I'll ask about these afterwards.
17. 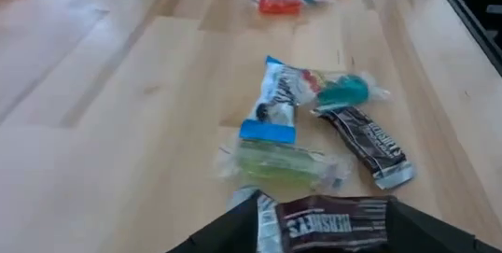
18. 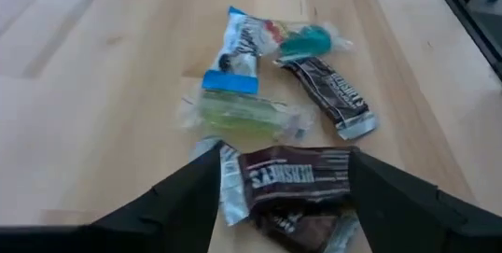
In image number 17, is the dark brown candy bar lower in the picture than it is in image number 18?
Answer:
yes
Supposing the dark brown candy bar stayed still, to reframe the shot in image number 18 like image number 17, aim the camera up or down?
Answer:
up
